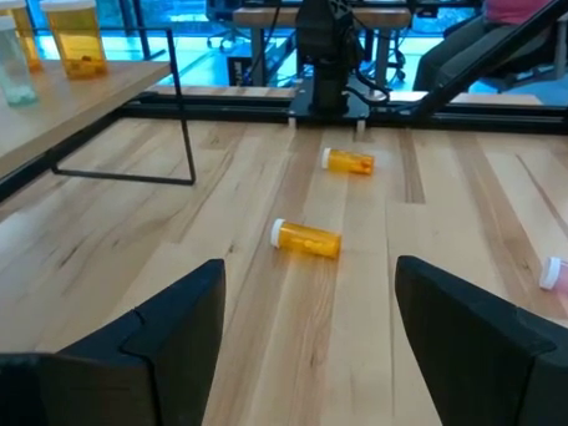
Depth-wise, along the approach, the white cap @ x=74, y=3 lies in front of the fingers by 28.4cm.
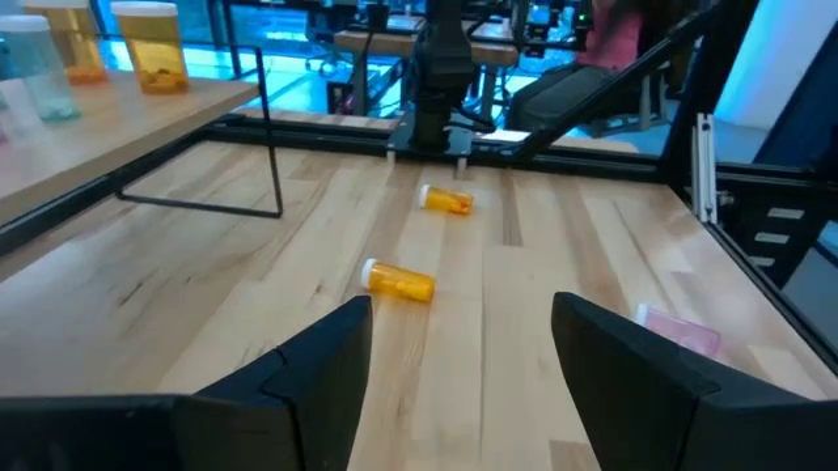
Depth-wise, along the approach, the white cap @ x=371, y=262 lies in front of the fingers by 25.3cm.
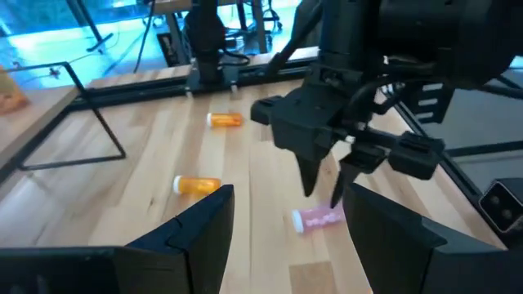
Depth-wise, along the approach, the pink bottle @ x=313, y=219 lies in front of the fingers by 18.9cm.
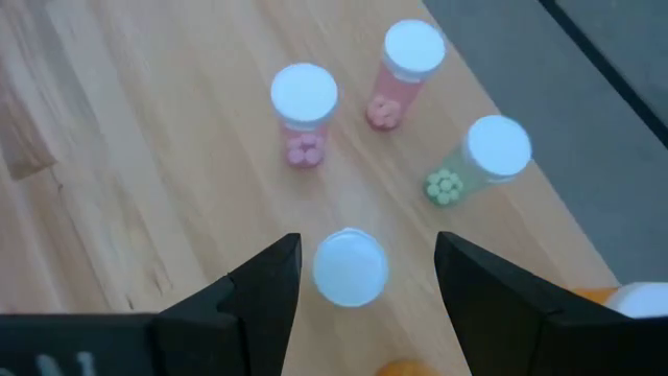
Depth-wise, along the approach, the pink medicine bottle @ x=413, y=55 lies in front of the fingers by 5.8cm.
